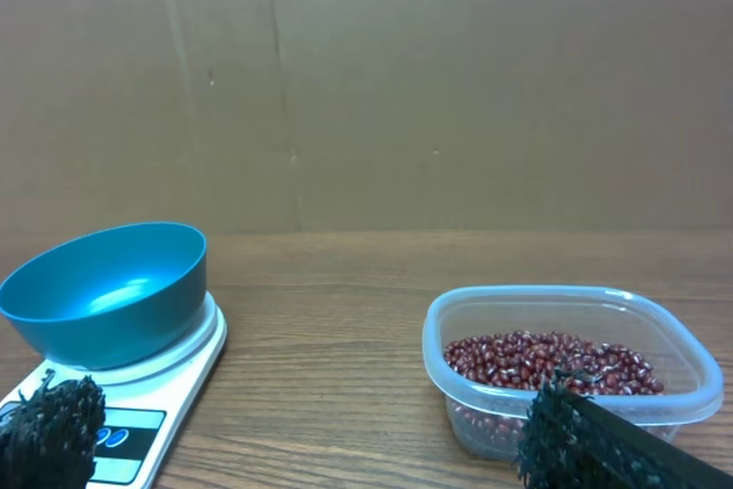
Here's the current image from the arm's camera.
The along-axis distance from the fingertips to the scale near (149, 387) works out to 19 cm.
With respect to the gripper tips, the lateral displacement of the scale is 13 cm to the left.
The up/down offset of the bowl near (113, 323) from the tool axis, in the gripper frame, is 11 cm down.
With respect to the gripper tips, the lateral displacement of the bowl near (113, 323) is 15 cm to the left.
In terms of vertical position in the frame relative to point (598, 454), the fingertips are further up.
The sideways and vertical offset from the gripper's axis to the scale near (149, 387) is 13 cm to the left and 18 cm down.
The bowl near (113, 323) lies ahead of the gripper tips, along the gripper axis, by 19 cm.
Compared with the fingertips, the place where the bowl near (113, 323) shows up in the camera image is higher.
